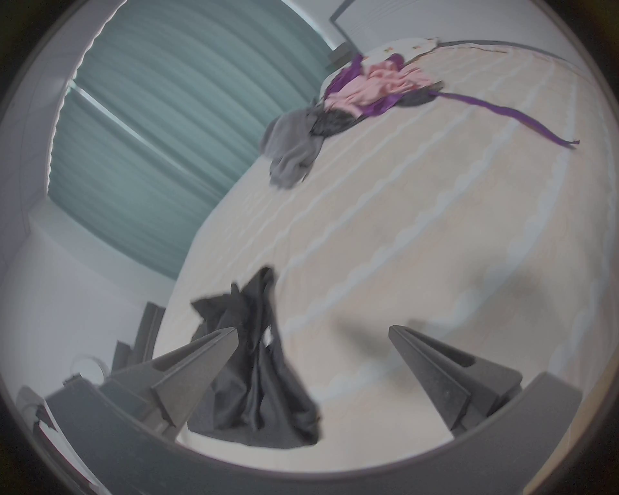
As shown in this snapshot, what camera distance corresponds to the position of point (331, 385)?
0.370 feet

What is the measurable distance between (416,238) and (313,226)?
0.448ft

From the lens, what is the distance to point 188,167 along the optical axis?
1.241m

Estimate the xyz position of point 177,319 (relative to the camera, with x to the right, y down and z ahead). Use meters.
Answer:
(-0.510, 0.278, 0.512)

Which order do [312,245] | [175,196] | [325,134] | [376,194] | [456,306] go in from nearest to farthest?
[456,306] < [376,194] < [312,245] < [325,134] < [175,196]

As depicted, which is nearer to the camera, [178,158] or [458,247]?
[458,247]

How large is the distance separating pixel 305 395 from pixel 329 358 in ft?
0.140

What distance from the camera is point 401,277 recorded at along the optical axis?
0.407ft

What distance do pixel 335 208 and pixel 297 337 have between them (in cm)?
16.6

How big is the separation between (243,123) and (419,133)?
147.9 cm

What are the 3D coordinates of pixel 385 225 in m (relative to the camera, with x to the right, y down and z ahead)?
(0.076, -0.022, 0.158)

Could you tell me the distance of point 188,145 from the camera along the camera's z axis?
1.122 metres

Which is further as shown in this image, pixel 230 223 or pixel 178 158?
pixel 178 158

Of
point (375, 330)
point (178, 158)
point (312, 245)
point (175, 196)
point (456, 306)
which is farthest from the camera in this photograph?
point (175, 196)

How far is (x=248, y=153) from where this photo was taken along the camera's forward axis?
1.325 meters

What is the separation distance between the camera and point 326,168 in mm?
301

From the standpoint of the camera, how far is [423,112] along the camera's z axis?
0.197 m

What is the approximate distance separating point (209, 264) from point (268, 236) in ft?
1.097

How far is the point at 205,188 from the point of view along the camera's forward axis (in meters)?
1.418

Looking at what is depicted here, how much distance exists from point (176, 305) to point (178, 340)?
28.9cm

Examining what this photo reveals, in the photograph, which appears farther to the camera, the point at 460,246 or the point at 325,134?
the point at 325,134

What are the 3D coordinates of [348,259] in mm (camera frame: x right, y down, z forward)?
(40, 12, 169)

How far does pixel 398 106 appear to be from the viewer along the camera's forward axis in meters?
0.255
